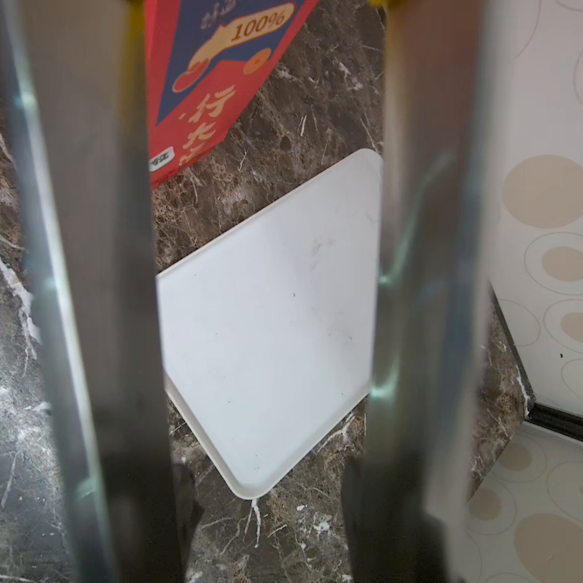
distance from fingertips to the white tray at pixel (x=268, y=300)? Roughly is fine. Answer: around 0.30 m
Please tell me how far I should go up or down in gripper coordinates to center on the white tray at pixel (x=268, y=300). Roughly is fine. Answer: down: 0.10 m
